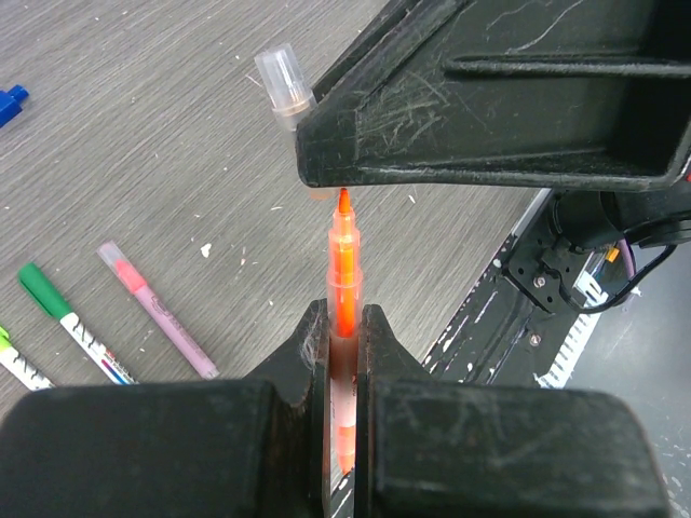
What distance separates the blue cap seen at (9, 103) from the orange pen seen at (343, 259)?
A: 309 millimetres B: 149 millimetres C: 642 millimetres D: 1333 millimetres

A

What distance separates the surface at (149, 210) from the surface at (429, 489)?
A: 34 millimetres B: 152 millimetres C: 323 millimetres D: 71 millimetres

C

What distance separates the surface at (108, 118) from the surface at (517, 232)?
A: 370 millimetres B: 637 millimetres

A

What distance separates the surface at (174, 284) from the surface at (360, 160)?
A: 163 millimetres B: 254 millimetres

B

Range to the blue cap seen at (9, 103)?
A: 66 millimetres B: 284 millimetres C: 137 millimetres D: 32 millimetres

B

